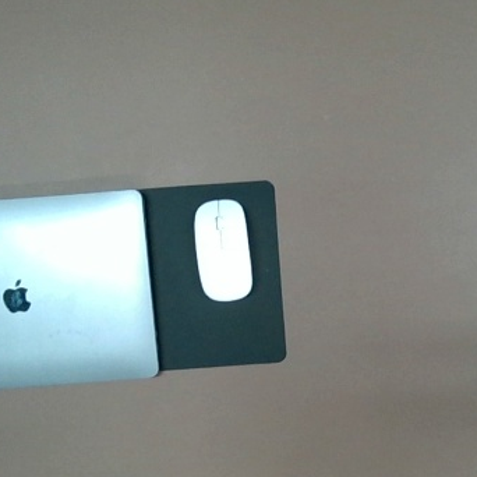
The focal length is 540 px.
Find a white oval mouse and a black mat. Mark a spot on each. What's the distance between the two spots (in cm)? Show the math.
White oval mouse: pixel (225, 250), depth: about 60.8 cm
Black mat: pixel (219, 335), depth: about 62.1 cm
Difference across the image: about 9.7 cm
Depth difference = 62.1 - 60.8 = 1.3 cm
Total distance = sqrt(difference across the image^2 + depth difference^2) = sqrt(9.7^2 + 1.3^2) = 9.8 cm
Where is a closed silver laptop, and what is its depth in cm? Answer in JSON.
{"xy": [10, 294], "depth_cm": 59.9}
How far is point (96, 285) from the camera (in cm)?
60.2
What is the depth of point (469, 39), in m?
0.608
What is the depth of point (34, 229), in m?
0.595
